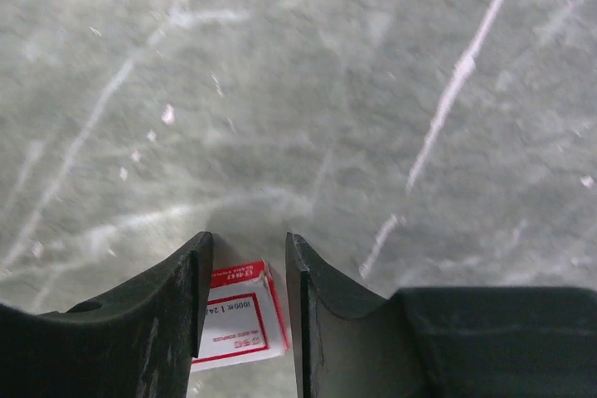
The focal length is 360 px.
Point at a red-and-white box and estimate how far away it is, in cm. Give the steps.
Location: (245, 335)
Opposite edges: (221, 269), (241, 363)
Span in the image = √((241 − 221)² + (363 − 269)²) = 96 px
Real span ≈ 4.2 cm
Depth = focal length × real span ÷ span in the image = 360 × 4.2 ÷ 96 = 15.8 cm
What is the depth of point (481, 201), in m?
0.15
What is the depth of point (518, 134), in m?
0.14
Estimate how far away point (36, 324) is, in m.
0.04
